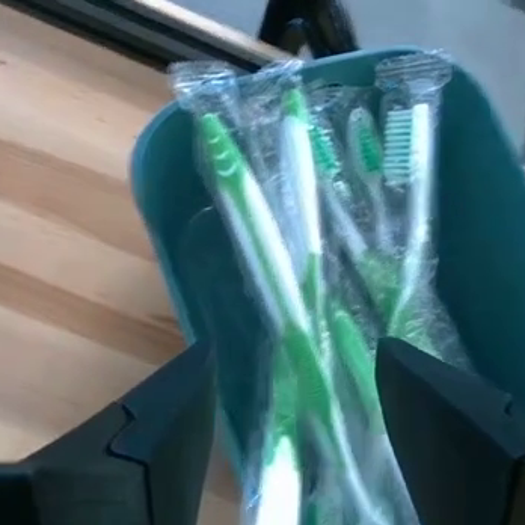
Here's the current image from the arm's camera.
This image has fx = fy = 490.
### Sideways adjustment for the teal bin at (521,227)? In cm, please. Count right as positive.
9.4

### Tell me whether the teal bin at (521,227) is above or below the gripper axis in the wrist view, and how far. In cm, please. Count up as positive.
0.4

